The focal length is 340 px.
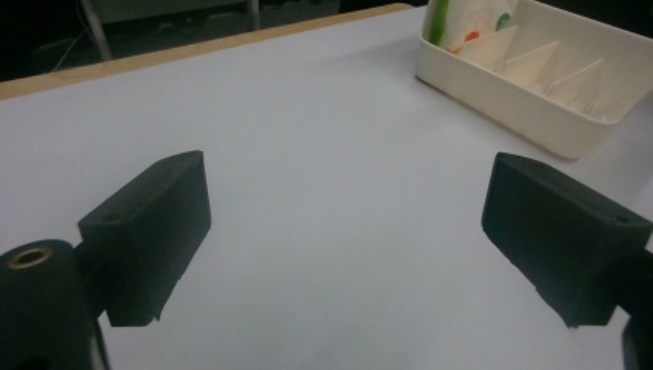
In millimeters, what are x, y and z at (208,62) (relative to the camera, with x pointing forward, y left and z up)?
(407, 144, 150)

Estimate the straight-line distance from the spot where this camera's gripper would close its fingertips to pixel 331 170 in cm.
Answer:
18.3

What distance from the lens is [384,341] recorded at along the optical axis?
19.2 centimetres

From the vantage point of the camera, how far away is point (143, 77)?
0.366 meters

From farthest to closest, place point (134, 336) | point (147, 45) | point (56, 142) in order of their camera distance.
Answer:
1. point (147, 45)
2. point (56, 142)
3. point (134, 336)

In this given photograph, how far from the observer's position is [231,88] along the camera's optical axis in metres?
0.369

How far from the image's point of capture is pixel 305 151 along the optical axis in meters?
0.305

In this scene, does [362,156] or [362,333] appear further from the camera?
[362,156]

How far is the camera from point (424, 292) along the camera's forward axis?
21.7 cm

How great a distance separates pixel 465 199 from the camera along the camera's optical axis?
282 millimetres

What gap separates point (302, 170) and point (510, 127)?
0.770 feet

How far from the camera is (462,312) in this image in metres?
0.210

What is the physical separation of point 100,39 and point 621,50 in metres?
1.701

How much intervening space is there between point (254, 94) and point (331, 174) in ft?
0.478

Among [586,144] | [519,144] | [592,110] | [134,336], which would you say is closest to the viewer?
[134,336]

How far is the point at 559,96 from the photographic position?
0.350 meters

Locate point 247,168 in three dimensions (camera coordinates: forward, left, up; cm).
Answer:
(28.1, 6.7, 1.4)

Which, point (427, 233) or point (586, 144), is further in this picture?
point (586, 144)

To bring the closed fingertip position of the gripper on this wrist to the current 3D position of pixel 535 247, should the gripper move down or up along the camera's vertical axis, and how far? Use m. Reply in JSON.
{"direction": "down", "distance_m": 0.020}

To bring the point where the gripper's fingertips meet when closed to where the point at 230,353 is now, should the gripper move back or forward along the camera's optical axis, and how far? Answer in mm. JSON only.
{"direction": "forward", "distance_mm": 71}

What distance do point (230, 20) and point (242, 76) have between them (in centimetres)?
206.8

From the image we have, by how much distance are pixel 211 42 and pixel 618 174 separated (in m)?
0.507

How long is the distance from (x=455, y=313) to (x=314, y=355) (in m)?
0.091

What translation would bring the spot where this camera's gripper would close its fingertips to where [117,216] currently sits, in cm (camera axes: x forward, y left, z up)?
(-4.4, 4.5, -1.1)

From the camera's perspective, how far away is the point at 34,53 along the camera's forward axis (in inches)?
61.39

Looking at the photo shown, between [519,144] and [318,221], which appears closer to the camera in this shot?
[318,221]

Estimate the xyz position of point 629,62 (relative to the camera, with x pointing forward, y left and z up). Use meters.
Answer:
(0.359, -0.326, 0.133)
